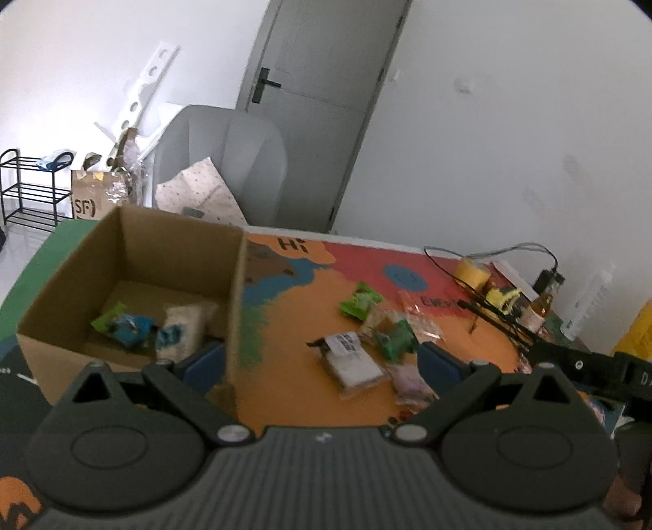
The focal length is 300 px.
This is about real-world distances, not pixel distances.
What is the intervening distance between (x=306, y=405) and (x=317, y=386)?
28mm

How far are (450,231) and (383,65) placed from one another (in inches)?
51.68

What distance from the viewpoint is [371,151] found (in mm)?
1840

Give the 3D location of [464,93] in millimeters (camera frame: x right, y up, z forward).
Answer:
(648, 819, 1104)

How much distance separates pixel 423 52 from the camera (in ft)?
4.43

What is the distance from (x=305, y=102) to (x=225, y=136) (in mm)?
969

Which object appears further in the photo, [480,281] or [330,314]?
[480,281]

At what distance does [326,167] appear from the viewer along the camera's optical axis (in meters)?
2.01

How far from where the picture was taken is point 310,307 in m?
0.41

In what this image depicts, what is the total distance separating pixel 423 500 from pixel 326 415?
251mm

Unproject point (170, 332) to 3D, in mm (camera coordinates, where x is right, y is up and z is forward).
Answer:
(-138, -54, 247)

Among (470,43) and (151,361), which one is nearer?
(151,361)

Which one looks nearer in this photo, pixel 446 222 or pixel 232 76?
pixel 446 222

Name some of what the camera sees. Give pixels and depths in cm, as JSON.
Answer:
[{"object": "grey chair", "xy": [228, 159], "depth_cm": 100.4}, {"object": "white packet", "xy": [183, 330], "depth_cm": 24.9}, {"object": "white-labelled packet", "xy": [353, 361], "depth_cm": 31.3}, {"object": "open cardboard box", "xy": [135, 241], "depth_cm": 29.5}, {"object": "green-blue packet", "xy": [122, 326], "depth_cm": 23.8}]

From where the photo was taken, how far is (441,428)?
60mm

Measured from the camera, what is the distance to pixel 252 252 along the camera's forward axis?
1.587 ft

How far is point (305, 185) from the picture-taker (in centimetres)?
205.0

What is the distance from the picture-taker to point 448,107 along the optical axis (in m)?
1.21
